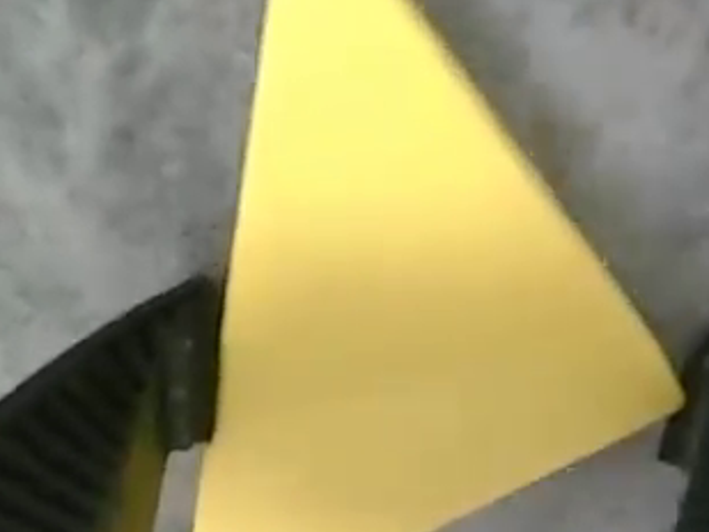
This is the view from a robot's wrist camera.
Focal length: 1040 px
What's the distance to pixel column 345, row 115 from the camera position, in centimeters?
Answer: 10.0 centimeters.
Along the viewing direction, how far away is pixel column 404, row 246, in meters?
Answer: 0.108 meters.
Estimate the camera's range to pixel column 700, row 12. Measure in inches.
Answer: 4.1 inches.
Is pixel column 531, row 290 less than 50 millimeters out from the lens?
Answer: Nope.
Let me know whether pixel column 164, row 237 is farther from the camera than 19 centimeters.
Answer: Nope.
